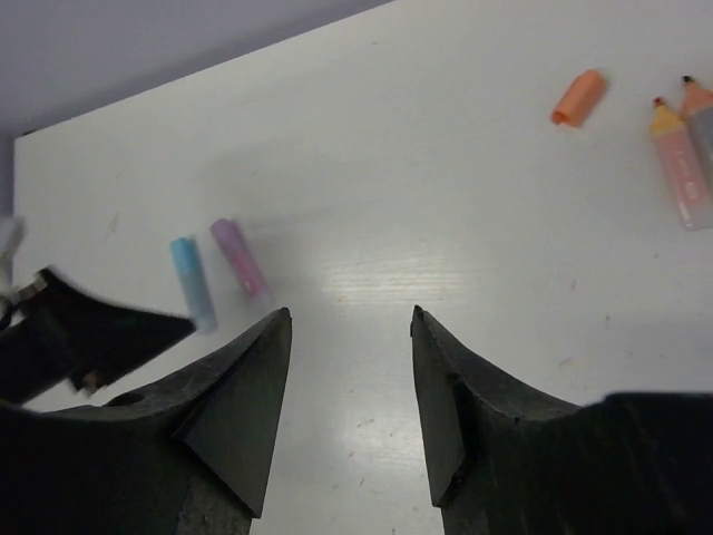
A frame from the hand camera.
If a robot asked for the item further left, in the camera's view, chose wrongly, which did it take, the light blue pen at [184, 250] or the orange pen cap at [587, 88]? the orange pen cap
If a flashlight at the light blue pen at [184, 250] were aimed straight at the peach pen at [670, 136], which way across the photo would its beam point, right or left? right
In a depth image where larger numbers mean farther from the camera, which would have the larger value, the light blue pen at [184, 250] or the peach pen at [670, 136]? the light blue pen
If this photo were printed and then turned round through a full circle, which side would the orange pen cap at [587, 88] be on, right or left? right
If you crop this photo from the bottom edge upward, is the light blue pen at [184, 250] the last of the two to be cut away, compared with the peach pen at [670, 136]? no
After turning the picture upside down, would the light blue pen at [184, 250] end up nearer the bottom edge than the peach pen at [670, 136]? no
